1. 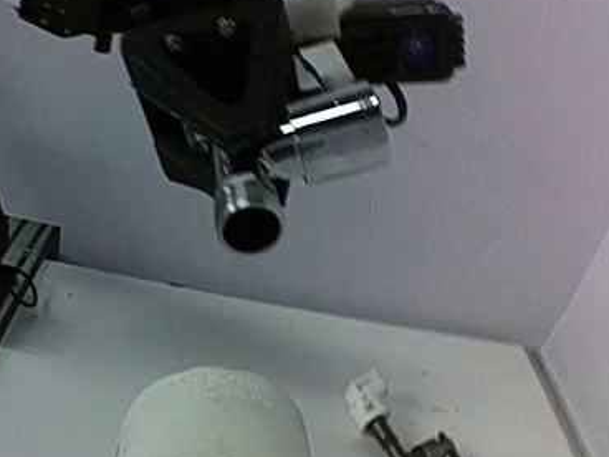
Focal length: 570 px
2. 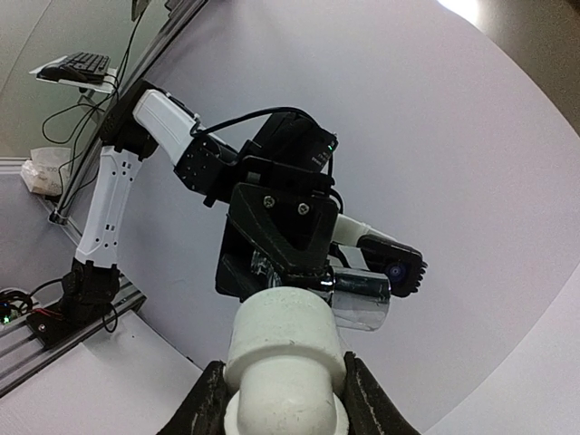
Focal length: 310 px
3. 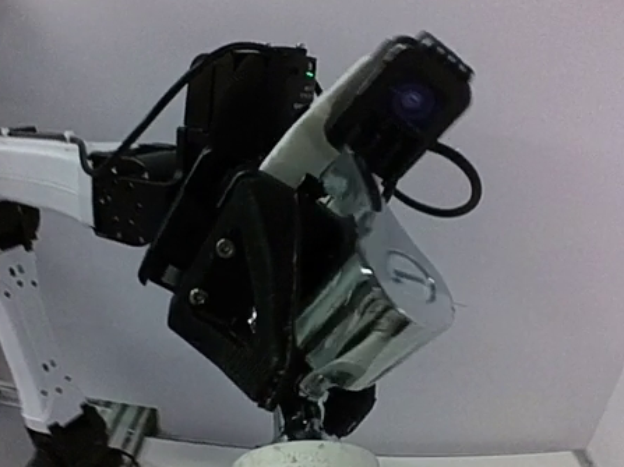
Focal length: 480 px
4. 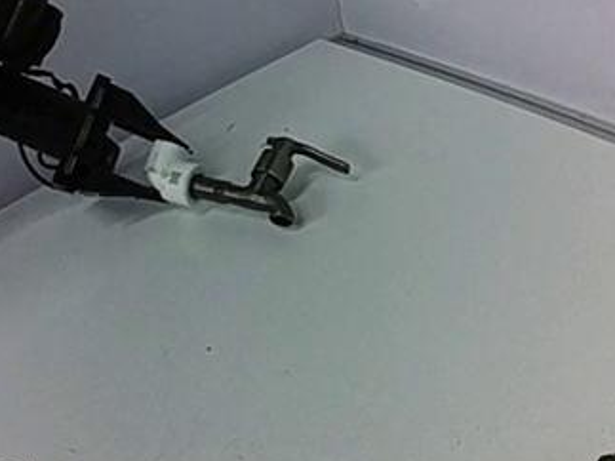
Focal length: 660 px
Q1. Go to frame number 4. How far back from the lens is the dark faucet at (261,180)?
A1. 0.541 m

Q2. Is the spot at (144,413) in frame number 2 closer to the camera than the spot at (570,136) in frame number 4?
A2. Yes

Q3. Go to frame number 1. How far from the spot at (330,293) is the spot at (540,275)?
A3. 0.310 m

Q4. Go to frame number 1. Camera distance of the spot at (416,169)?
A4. 0.694 m

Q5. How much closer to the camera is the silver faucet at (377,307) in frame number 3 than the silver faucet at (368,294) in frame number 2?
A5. 0.032 m

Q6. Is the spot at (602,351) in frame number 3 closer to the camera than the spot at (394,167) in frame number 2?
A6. No

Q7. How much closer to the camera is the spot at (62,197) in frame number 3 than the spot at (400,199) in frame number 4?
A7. 0.222 m

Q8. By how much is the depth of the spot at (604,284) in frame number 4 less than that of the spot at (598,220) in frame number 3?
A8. 0.174 m

